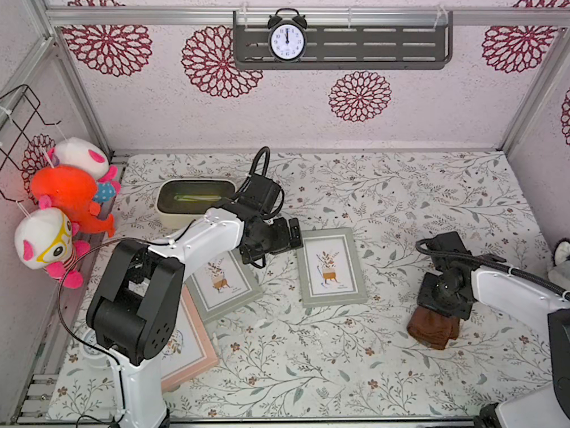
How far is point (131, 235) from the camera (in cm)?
106.2
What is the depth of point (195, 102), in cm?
115.0
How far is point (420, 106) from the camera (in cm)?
117.2
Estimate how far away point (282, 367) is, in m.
0.854
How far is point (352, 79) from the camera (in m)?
1.105
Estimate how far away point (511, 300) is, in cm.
58.6
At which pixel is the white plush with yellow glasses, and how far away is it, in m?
(45, 236), 0.818 m
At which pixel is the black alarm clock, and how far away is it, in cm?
(287, 28), 90.6 cm
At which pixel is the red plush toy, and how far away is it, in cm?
(63, 187), 89.7 cm
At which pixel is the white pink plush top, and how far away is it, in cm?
(84, 153), 96.1 cm
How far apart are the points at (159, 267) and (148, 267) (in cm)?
4.4
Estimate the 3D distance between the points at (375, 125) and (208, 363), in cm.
78.2
